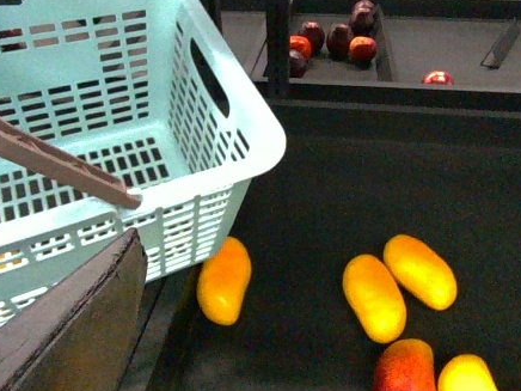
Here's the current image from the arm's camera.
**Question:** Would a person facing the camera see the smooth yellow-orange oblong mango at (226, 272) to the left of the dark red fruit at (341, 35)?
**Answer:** no

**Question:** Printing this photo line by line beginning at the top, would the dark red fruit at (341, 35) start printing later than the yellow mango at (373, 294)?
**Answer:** no

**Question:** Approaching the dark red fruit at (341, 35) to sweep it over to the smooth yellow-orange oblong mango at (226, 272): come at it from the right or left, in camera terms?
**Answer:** right

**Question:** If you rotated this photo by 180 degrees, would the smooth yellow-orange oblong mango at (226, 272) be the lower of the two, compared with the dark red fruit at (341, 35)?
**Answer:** no

